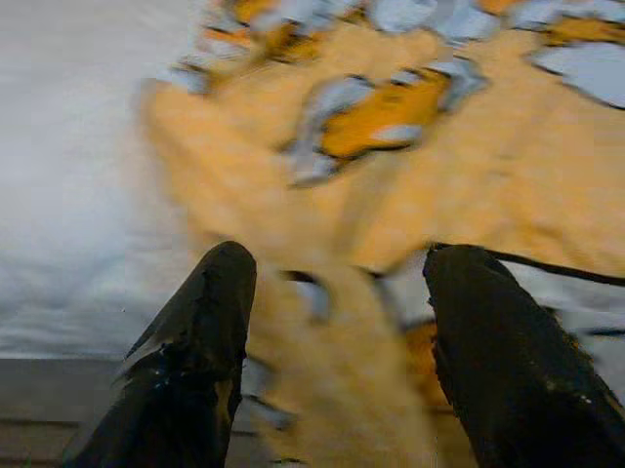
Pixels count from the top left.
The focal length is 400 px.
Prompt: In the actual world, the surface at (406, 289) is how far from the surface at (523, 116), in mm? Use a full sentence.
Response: The direct distance between the surface at (406, 289) and the surface at (523, 116) works out to 198 mm.

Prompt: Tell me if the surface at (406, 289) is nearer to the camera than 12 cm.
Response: no

